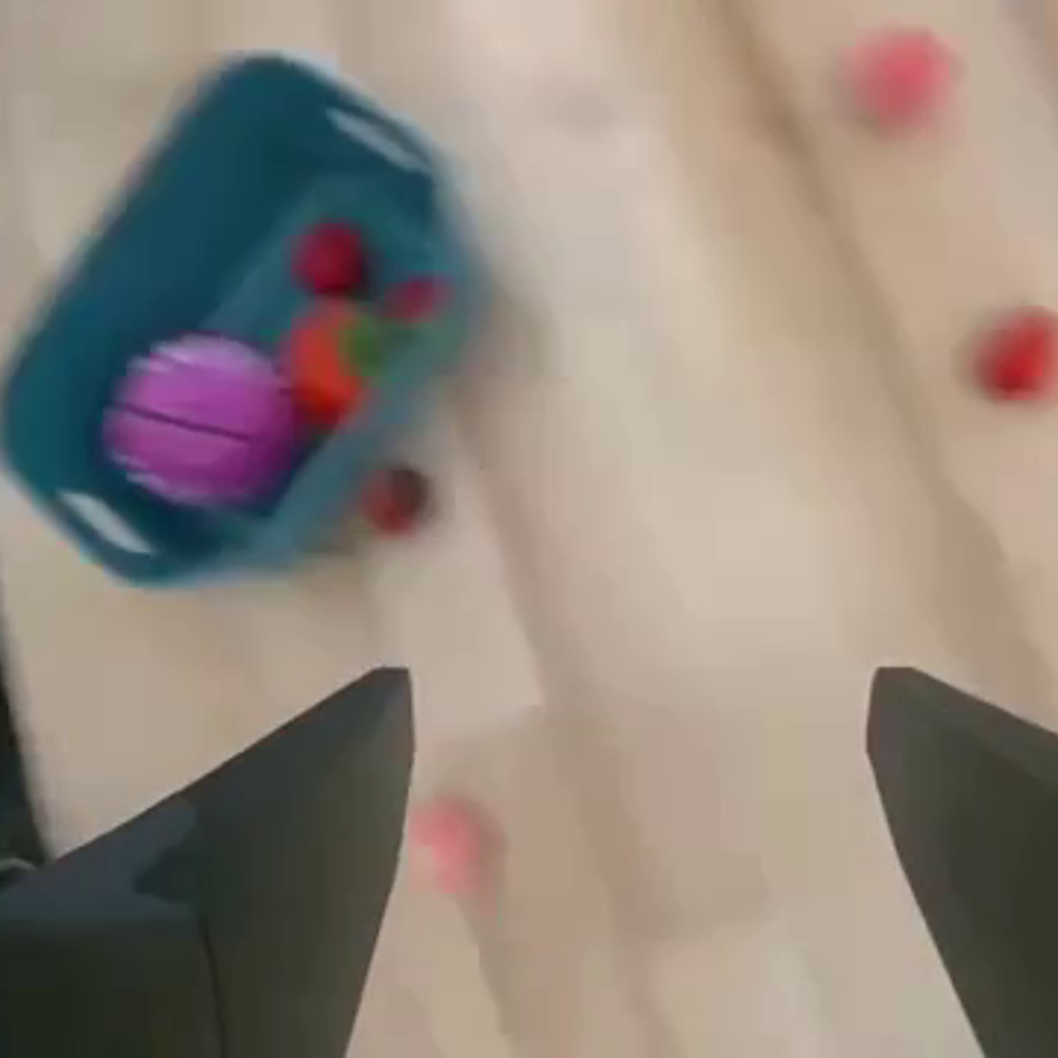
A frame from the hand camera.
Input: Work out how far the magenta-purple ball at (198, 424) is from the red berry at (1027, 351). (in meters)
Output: 0.247m
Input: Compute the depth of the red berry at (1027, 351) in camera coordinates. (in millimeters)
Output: 267mm
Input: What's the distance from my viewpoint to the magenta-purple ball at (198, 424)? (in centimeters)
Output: 29.6cm
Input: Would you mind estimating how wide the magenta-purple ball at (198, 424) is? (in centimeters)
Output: 5.6cm
